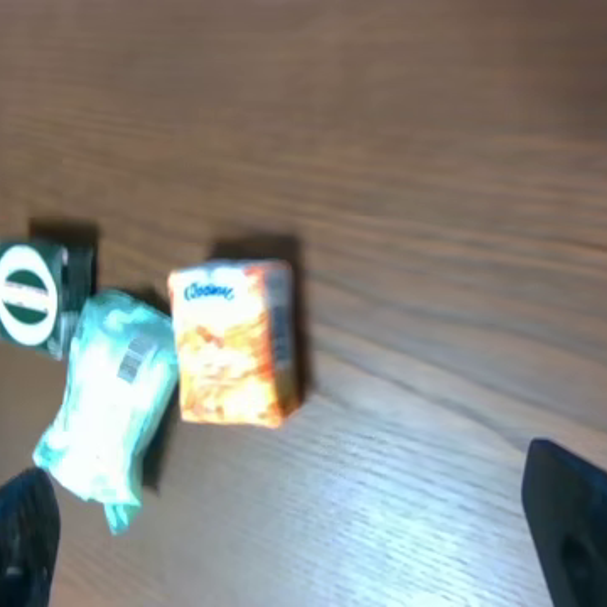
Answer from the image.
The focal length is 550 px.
Distance, please: fingertips to the printed barcode seen at x=140, y=344. Answer in cm. Number only. 19.7
What's the distance to the yellow snack bag seen at x=231, y=295 from the camera position? Answer in cm. Number only. 24.2
Quick check: fingertips to the green Zam-Buk box seen at x=44, y=270, along the approach axis, how far? Answer in cm. Number only. 21.3
